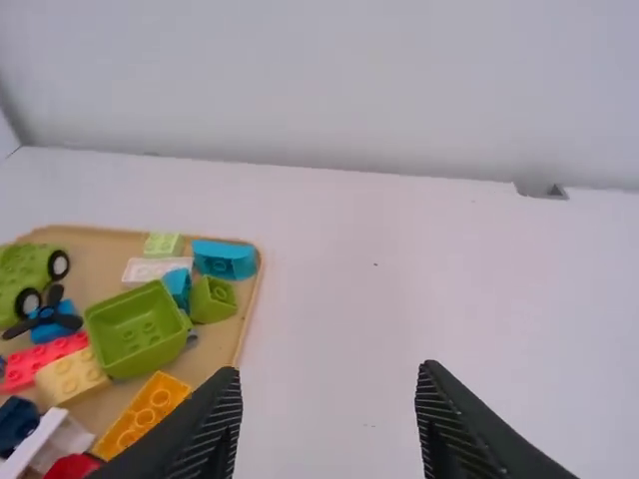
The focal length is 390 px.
In the wrist view, how should the gripper be shifted to sit in line with the orange studded brick at (151, 409)?
1: 13 cm to the left and 16 cm down
2: 13 cm to the right and 16 cm down
3: 13 cm to the left and 16 cm up
4: 13 cm to the right and 16 cm up
Answer: 1
Which way is the red brick at (45, 360) from the fingertips, left or right, and how far?
1: 23 cm to the left
2: 23 cm to the right
Answer: 1
How far forward must the end effector still travel before its fingertips draw level with the red brick at (45, 360)?
1: 8 cm
2: 17 cm
Answer: 2
Lateral offset, tool tip to the pale yellow brick at (73, 377)?
1: 19 cm to the right
2: 19 cm to the left
Answer: 2
Based on this wrist cam shot, is the green hollow block at (138, 330) left of where the TCP is now?
1: No
2: Yes
Answer: 2
After a 27 cm push forward along its pointing axis, is the end effector still shy of the orange studded brick at (151, 409)?
1: No
2: Yes
Answer: 1
